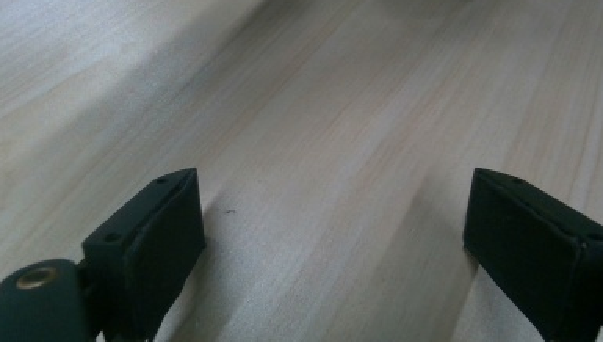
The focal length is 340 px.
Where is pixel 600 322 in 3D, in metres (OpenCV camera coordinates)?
(0.054, 0.027, 0.062)

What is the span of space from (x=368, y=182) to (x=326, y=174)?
0.047ft

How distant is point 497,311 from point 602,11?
0.514ft

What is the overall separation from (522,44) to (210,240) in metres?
0.153

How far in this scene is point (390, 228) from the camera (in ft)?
0.353

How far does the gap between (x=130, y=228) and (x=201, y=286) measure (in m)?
0.042

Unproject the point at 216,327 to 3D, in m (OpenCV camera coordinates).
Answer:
(-0.023, 0.042, 0.093)

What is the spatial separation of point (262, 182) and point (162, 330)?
0.051 meters

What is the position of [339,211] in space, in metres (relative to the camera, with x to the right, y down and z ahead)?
(0.012, 0.013, 0.109)

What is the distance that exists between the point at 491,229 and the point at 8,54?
18.7cm

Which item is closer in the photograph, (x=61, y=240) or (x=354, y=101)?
(x=61, y=240)

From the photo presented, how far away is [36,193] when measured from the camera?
0.110 meters

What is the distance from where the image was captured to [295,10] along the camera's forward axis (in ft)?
0.508

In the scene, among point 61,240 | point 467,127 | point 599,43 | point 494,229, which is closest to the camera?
point 494,229

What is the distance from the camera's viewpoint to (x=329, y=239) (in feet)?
0.345

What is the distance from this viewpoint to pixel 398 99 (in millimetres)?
132

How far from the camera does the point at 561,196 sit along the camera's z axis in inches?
4.48

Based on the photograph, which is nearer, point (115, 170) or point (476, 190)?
point (476, 190)

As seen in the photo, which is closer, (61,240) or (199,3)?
(61,240)

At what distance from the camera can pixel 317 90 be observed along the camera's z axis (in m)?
0.133

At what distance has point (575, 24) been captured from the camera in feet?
0.507

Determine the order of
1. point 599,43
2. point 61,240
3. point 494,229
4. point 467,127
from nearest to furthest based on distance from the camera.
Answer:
point 494,229
point 61,240
point 467,127
point 599,43

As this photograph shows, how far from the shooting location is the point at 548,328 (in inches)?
2.60
